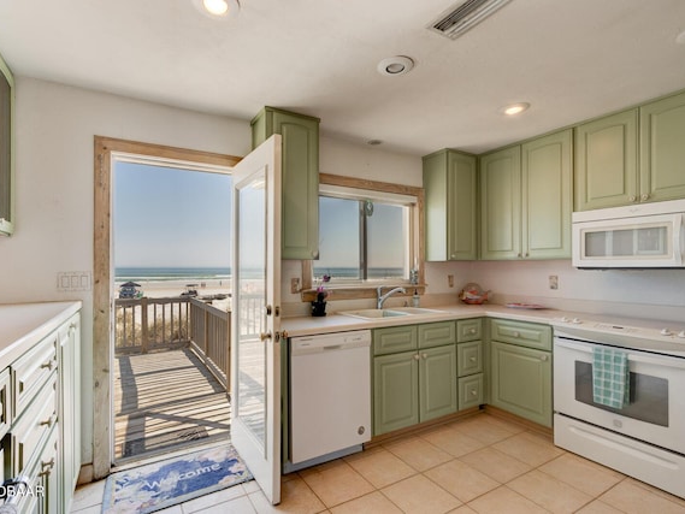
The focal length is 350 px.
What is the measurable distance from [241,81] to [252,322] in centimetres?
148

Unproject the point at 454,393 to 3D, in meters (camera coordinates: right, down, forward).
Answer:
(0.92, 1.13, 2.96)

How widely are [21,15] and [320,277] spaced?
7.87 feet

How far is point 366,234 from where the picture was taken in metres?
3.46

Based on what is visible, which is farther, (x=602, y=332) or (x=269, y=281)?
(x=602, y=332)

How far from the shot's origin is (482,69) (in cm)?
204

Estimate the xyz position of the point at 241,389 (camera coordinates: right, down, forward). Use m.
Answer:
(-0.70, 0.92, 2.44)

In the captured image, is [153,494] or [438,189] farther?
[438,189]

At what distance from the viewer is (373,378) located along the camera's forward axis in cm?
254

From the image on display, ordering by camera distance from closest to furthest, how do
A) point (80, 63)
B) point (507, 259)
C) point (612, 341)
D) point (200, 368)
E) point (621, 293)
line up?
point (80, 63)
point (612, 341)
point (621, 293)
point (507, 259)
point (200, 368)

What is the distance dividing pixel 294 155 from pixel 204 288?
187 inches

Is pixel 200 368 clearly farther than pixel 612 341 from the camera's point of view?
Yes

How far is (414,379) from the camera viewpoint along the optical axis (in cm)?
274

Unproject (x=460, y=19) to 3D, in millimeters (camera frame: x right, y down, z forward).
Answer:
(528, -1065, 1609)

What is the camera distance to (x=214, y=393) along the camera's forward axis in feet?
11.9

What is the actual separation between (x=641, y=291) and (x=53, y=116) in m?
4.20

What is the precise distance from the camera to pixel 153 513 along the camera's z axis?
1.86 meters

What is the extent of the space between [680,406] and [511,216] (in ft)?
5.95

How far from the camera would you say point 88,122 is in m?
2.18

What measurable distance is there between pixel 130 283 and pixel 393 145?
4.34m

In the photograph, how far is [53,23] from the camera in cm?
160

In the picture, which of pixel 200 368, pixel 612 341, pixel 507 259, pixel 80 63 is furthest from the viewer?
pixel 200 368

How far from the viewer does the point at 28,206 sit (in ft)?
6.66
